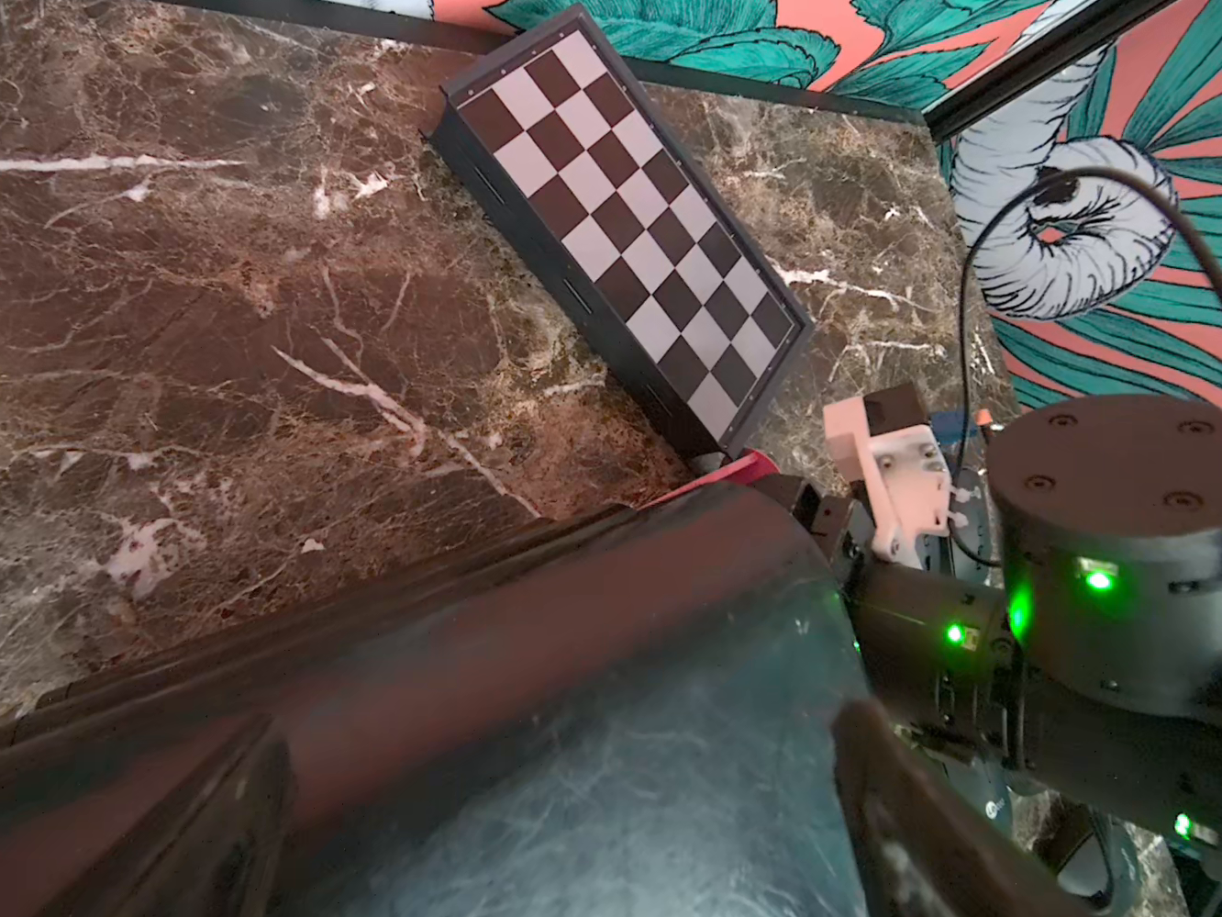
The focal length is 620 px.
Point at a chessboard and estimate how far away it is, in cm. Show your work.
Pixel: (614, 218)
Endpoints: (495, 57), (753, 409)
Apparent size = √((753 − 495)² + (409 − 57)²) = 436 px
Physical size ≈ 23.6 cm
Depth = focal length × physical size ÷ apparent size = 620 × 23.6 ÷ 436 = 33.6 cm
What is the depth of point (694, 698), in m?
0.132
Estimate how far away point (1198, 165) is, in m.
0.522
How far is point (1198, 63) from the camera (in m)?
0.514
